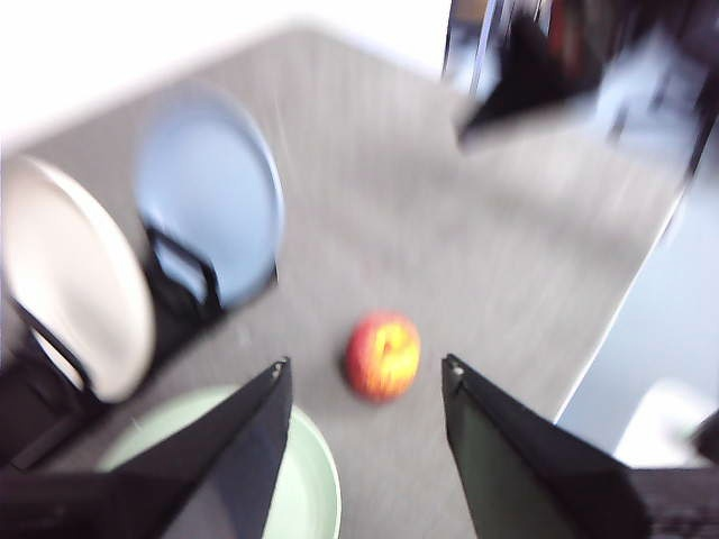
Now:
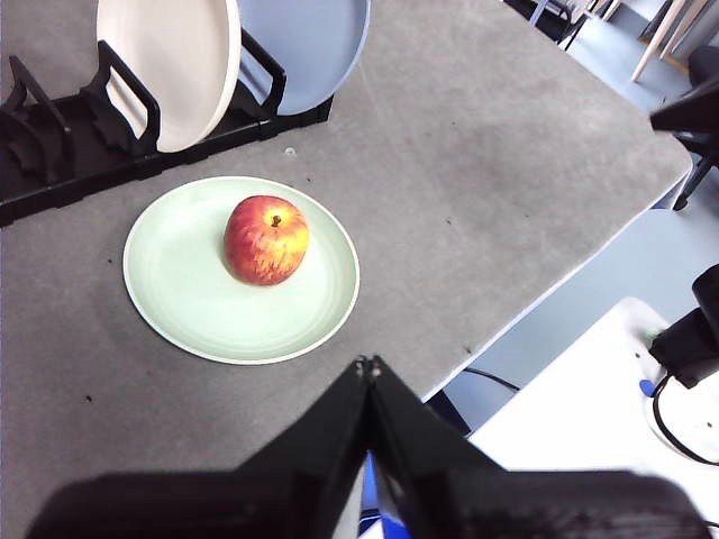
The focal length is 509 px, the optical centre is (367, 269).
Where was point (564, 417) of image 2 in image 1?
out of view
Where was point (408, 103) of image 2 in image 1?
[359, 234]
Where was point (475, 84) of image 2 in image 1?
[425, 185]
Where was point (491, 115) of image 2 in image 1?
[449, 214]
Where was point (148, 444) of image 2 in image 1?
out of view
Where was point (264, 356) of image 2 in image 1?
out of view
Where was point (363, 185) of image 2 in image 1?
[329, 351]
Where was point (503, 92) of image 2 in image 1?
[456, 183]
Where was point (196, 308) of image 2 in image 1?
out of view
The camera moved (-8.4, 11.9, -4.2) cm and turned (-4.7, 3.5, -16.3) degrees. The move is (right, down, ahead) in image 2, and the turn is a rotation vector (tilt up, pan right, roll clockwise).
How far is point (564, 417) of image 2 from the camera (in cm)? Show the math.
Match in image 1: out of view, so can't triangulate
Estimated depth: about 47.6 cm
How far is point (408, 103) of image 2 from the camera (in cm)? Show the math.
Match in image 1: (359, 234)
Lens distortion: small
With the camera's turn undone = (359, 234) rotated by (4.7, -3.5, 16.3) degrees = (344, 187)
Disparity in y = 187 - 103 = 84 px
Pixels from centre = 187 - 269 = -82 px
Depth = (focal length * move down - pixels from centre * move ahead) / disparity = (509 * 11.9 - (-82) * (-4.2)) / 84 = (6057.1 - 344.4) / 84 = 5712.7 / 84 = 68.0 cm
